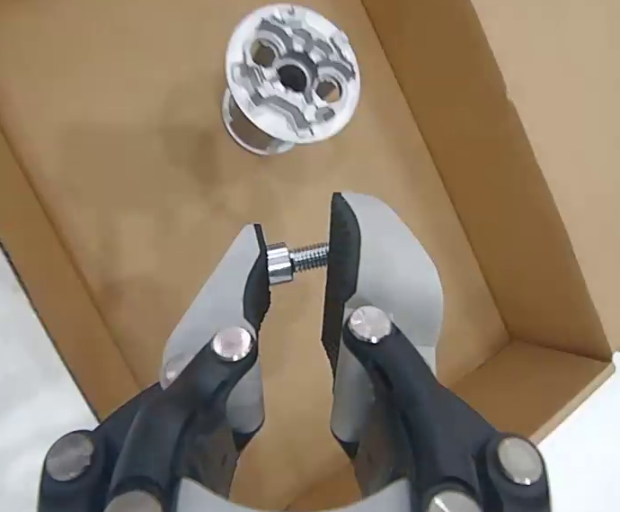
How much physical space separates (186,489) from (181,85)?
0.632 ft

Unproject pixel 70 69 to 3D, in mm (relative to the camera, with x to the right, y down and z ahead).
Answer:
(-114, -86, 192)

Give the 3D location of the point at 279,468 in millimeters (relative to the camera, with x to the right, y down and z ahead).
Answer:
(-16, 108, 232)

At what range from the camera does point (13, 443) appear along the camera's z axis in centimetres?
19.6

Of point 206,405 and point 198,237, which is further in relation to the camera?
point 198,237

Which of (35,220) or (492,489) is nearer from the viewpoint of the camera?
(492,489)

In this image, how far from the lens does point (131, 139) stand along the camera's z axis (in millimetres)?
203

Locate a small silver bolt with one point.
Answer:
[292,256]

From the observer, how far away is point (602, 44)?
0.650 feet

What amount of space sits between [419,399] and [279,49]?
14.3 centimetres

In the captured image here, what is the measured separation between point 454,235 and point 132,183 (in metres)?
0.18

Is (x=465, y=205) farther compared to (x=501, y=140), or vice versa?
(x=465, y=205)

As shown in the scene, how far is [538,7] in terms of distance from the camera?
0.622ft

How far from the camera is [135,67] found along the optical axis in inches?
7.96

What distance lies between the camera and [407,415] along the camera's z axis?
0.244 feet

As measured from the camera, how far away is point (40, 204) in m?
0.19

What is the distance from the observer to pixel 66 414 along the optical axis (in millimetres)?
202

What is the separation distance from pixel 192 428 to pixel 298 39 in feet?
0.48
